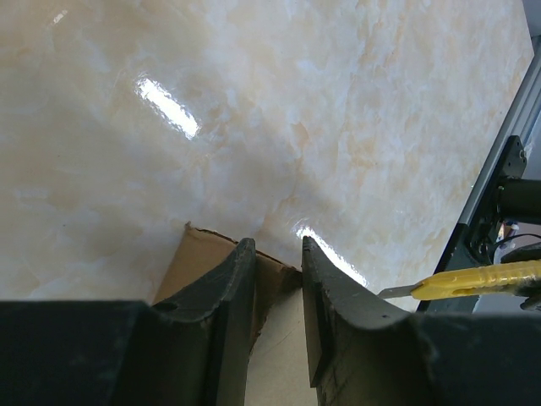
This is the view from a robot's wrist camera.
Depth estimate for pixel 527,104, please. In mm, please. I'd say 528mm.
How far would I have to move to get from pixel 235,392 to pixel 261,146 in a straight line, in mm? Estimated: 179mm.
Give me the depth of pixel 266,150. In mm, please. It's 246mm away.
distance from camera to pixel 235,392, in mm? It's 89mm away.
